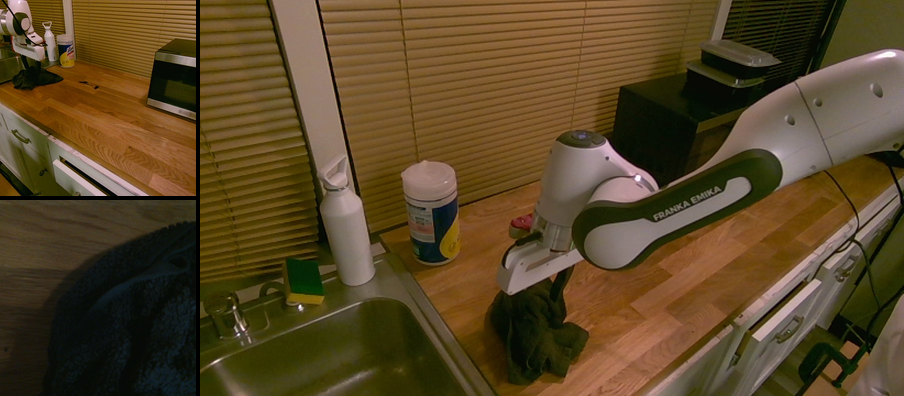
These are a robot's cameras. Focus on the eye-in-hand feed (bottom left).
please estimate depth for the spot at column 9, row 251
Give it in mm. Leave out the unit.
=> 222
How far from the camera would you say the spot at column 31, row 392 is, in mm? Leave out the unit.
=> 213
Estimate the distance from the camera to the spot at column 87, row 205. Give it in mm. Leave out the unit.
=> 224
depth of the spot at column 5, row 251
Give it in mm. Leave out the unit.
=> 222
Roughly how far is the spot at column 9, row 251 from the spot at column 0, row 345 in the actual scene, in mm? Leave out the unit.
=> 72
Give me the direct distance from the spot at column 29, row 216 to the spot at column 31, row 392. Give it in mm. Leave out the unit.
=> 133
